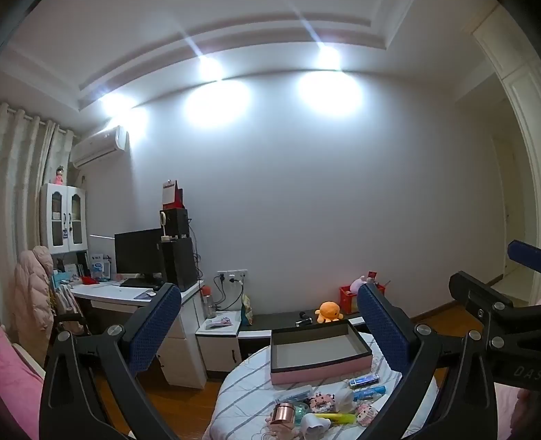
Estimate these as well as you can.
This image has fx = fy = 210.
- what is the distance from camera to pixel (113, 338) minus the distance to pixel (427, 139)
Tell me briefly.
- Around -5.2 ft, I think.
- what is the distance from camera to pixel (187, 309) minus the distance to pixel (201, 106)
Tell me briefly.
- Around -1.5 ft, I think.
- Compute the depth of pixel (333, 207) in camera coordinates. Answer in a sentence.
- It's about 5.4 ft away.
